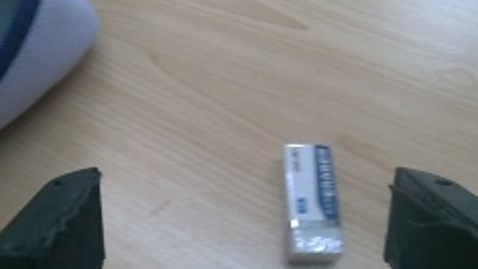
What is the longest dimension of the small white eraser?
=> 0.043 metres
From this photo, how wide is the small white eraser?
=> 0.018 metres
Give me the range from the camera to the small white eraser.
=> 0.148 metres
